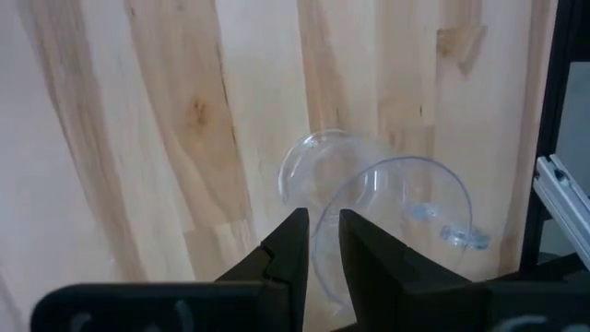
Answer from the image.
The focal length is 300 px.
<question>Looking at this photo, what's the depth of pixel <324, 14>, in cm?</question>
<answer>approximately 16.7 centimeters</answer>
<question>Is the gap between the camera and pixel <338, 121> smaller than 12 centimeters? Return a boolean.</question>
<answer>false</answer>
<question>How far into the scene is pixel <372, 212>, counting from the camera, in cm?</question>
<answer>approximately 21.3 centimeters</answer>
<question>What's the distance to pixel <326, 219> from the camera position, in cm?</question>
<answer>approximately 20.3 centimeters</answer>
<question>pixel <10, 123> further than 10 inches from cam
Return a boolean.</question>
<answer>false</answer>
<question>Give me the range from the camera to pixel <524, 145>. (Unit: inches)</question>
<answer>approximately 9.4 inches</answer>
